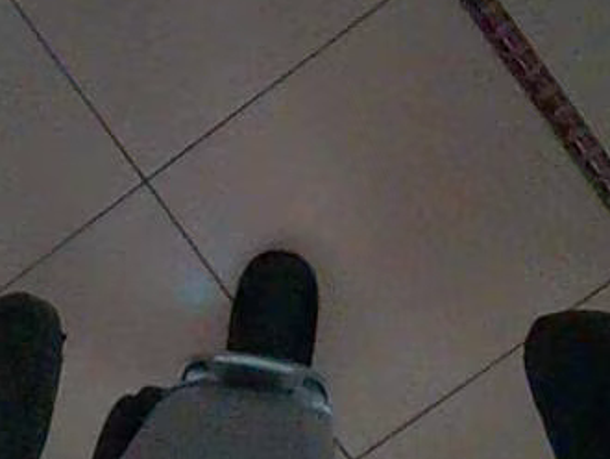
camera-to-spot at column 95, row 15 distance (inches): 24.1
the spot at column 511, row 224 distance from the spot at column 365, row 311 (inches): 5.6
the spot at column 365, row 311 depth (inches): 25.3
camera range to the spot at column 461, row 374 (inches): 25.3
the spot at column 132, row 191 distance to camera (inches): 24.7
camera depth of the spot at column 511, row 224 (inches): 25.2
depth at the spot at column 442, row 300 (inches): 25.3
